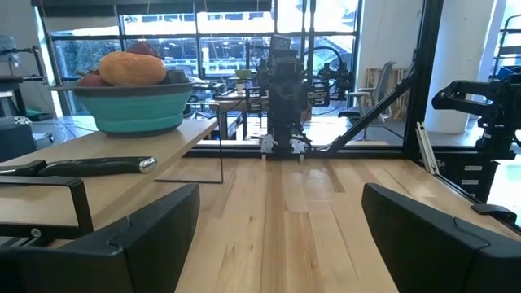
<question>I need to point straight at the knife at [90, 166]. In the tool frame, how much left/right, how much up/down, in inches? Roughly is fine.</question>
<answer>7 inches to the left, 2 inches down</answer>
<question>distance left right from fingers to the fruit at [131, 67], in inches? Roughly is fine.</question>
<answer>8 inches to the left</answer>
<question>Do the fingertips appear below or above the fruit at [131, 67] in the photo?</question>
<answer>below</answer>
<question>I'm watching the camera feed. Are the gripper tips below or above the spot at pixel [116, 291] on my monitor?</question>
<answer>above</answer>
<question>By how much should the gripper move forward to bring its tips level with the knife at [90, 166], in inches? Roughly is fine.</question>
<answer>6 inches</answer>
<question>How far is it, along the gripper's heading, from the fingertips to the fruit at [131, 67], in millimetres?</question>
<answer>286 millimetres</answer>
